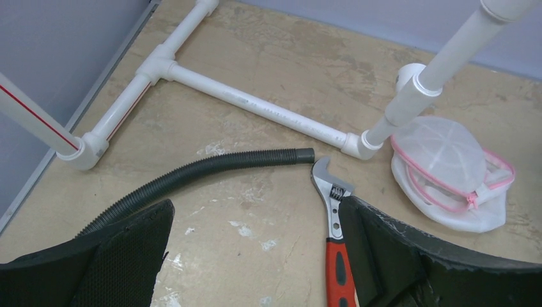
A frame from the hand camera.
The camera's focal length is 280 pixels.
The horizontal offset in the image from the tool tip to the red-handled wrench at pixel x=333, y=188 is 9 cm to the right.
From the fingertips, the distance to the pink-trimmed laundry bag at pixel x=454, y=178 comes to 35 cm.
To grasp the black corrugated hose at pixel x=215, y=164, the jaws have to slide left.
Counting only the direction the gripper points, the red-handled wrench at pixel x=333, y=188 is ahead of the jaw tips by 15 cm.
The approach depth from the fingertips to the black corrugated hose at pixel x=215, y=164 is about 17 cm.
